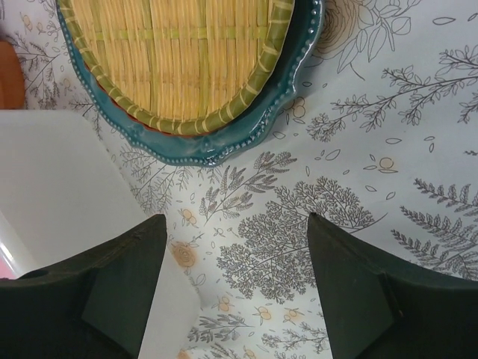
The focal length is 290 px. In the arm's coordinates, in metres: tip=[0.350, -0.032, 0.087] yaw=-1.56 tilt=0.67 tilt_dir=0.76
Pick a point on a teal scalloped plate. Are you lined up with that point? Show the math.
Teal scalloped plate: pixel (205, 151)
Spot straight below the gripper: (287, 173)
Error right in the image ≈ -0.055 m
Error up in the image ≈ 0.015 m
Image right, in the arm's axes = (cos(yaw), sin(yaw)) = (cos(-1.56), sin(-1.56)) = (0.011, -1.000)
Image up, in the arm's axes = (-sin(yaw), cos(yaw)) = (1.000, 0.011)
Move = error right × image right + error up × image up = -0.055 × (0.011, -1.000) + 0.015 × (1.000, 0.011) = (0.014, 0.055) m
Target = tip + move = (0.350, -0.032) + (0.014, 0.055) = (0.364, 0.023) m
Distance to move = √(0.014² + 0.055²) = 0.057 m
Lined up (within 0.02 m)? 0.057 ≥ 0.02, so no
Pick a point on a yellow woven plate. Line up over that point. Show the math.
Yellow woven plate: pixel (183, 63)
Spot straight below the gripper: (287, 173)
Error right in the image ≈ -0.064 m
Error up in the image ≈ 0.074 m
Image right, in the arm's axes = (cos(yaw), sin(yaw)) = (cos(-1.56), sin(-1.56)) = (0.011, -1.000)
Image up, in the arm's axes = (-sin(yaw), cos(yaw)) = (1.000, 0.011)
Move = error right × image right + error up × image up = -0.064 × (0.011, -1.000) + 0.074 × (1.000, 0.011) = (0.073, 0.065) m
Target = tip + move = (0.350, -0.032) + (0.073, 0.065) = (0.423, 0.033) m
Distance to move = √(0.073² + 0.065²) = 0.098 m
Lined up to begin with (within 0.02 m)? 0.098 ≥ 0.02, so no
